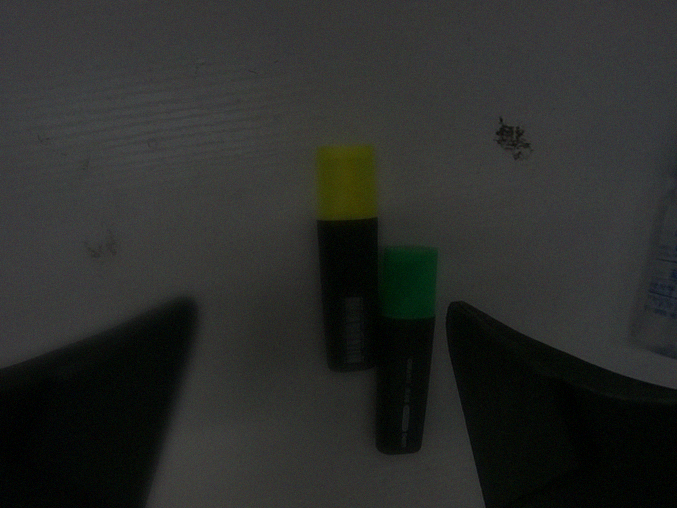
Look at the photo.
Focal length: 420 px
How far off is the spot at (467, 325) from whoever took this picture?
Around 126 millimetres
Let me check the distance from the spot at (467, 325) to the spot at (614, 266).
Around 145 millimetres
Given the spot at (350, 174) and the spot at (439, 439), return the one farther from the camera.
The spot at (439, 439)
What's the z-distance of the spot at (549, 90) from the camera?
Around 200 millimetres
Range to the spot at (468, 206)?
Around 203 millimetres
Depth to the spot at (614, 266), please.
Around 220 millimetres
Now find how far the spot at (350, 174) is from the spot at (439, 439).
Around 149 millimetres
